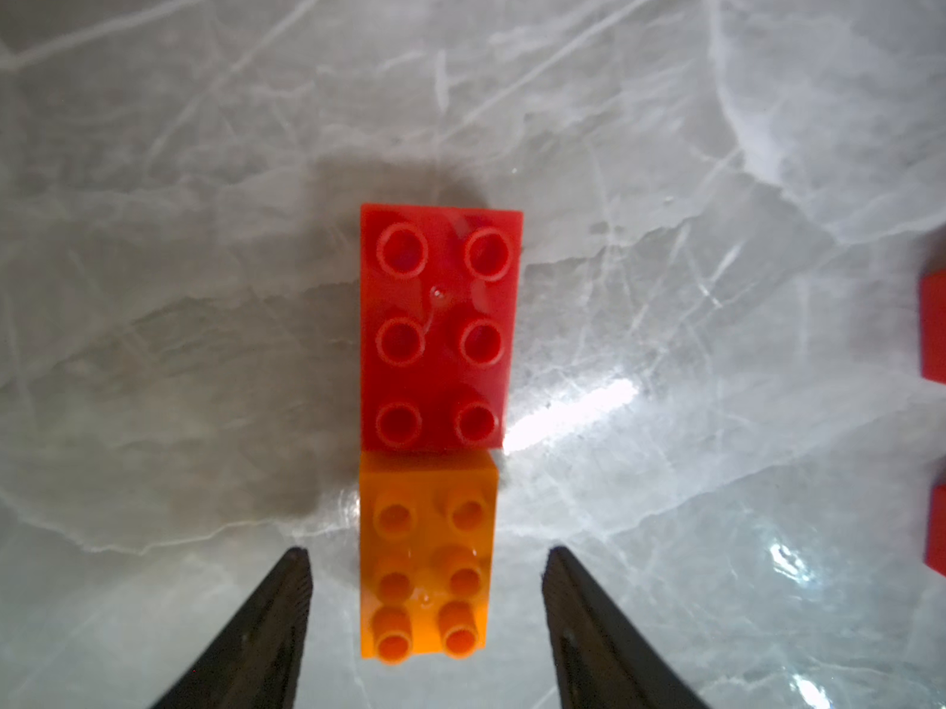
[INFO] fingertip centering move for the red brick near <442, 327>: right 0.3 cm, then up 5.5 cm
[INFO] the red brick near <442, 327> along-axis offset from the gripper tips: 1.2 cm
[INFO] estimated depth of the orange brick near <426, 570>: 9.5 cm
